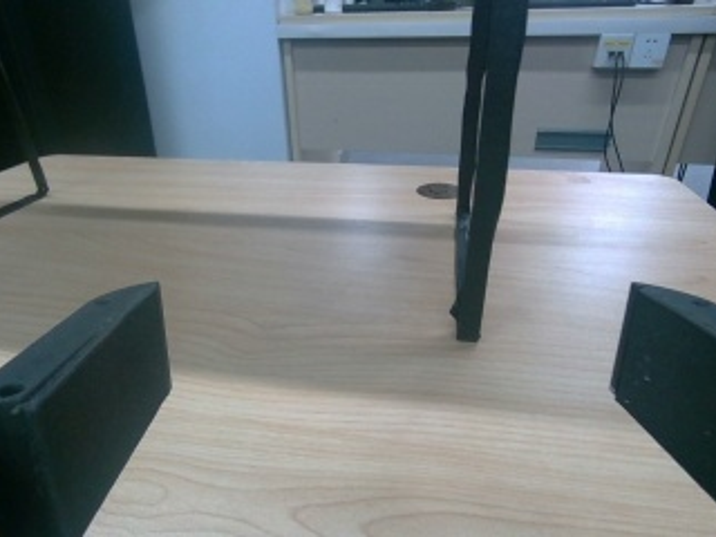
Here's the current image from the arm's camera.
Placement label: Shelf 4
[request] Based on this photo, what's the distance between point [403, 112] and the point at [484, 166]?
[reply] 4.7 ft
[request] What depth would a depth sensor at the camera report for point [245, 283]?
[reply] 1.1 ft
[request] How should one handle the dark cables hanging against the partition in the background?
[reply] Gently, without pulling on them.
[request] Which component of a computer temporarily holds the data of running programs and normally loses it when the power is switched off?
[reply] Random-access memory (RAM)
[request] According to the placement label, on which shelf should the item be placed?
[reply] Shelf 4
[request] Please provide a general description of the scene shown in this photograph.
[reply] The photograph shows a light wood-grain tabletop with black frame-like structures standing on it, viewed between two dark gripper fingers. In the background there are a pale panel, a beige partition with white outlets and dark cables, and a ledge holding a few partly visible items.
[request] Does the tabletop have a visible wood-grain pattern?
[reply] Yes, it does.
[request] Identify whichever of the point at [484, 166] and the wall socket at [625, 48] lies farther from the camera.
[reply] the wall socket
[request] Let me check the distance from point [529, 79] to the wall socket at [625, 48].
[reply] 0.8 ft
